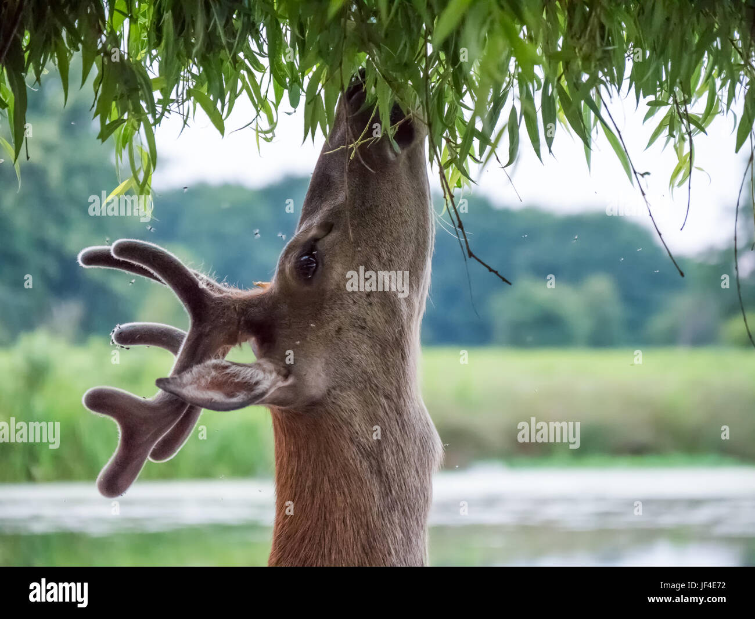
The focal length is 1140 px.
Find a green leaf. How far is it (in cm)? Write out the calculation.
Location: (531, 118)
Opposite edges: (524, 85), (540, 161)
Apparent span = √((540 - 524)² + (161 - 85)²) = 78 px
Real span ≈ 9.4 cm
Depth = focal length × real span / apparent span = 1140 × 9.4 / 78 = 137.4 cm
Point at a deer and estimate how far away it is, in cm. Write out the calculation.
Location: (309, 357)
Opposite edges: (279, 565), (350, 85)
Apparent span = √((350 - 279)² + (565 - 85)²) = 485 px
Real span ≈ 64.4 cm
Depth = focal length × real span / apparent span = 1140 × 64.4 / 485 = 151.4 cm
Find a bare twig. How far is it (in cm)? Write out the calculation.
Location: (639, 183)
Opposite edges: (599, 91), (682, 276)
Apparent span = √((682 - 599)² + (276 - 91)²) = 203 px
Real span ≈ 24.5 cm
Depth = focal length × real span / apparent span = 1140 × 24.5 / 203 = 137.6 cm
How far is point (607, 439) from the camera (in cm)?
204.3
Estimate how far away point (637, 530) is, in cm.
204.9
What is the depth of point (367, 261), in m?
1.50
